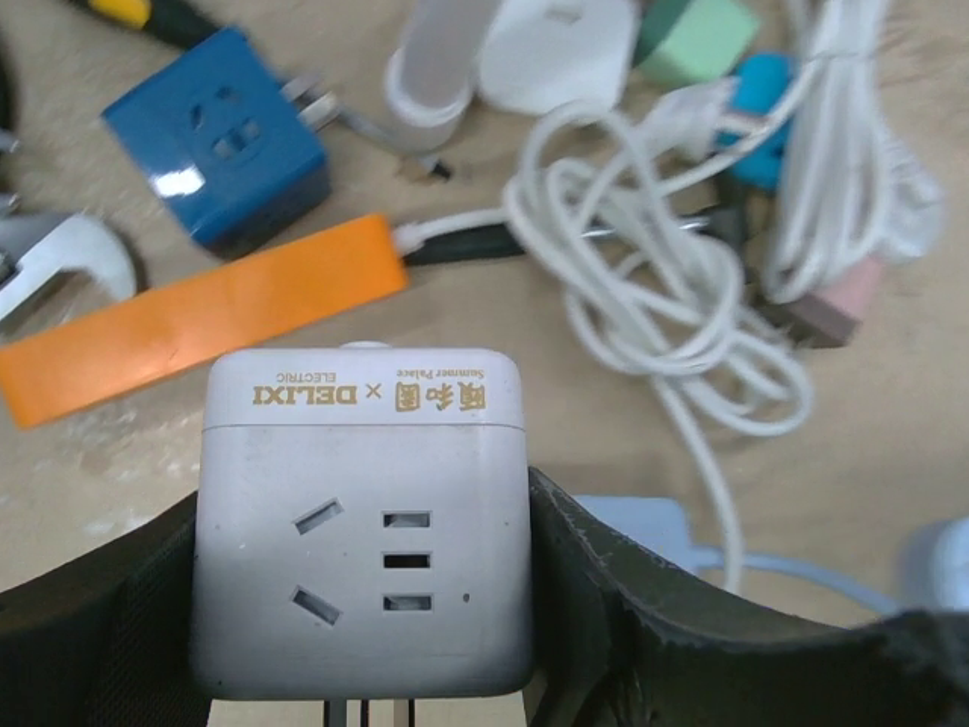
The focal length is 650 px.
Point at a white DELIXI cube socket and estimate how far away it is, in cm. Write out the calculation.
Location: (367, 599)
Opposite edges: (197, 521), (529, 521)
Span in the image = 529 − 197 = 332 px
True span ≈ 5.4 cm
Distance = focal length × true span / span in the image = 650 × 5.4 / 332 = 10.6 cm
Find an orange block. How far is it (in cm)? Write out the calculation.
Location: (99, 356)
Opposite edges: (2, 393), (393, 246)
Span in the image = √((393 − 2)² + (393 − 246)²) = 418 px
True span ≈ 15.3 cm
Distance = focal length × true span / span in the image = 650 × 15.3 / 418 = 23.8 cm
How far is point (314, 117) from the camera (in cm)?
25.4
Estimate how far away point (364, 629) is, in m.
0.100
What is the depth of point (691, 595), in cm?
8.5
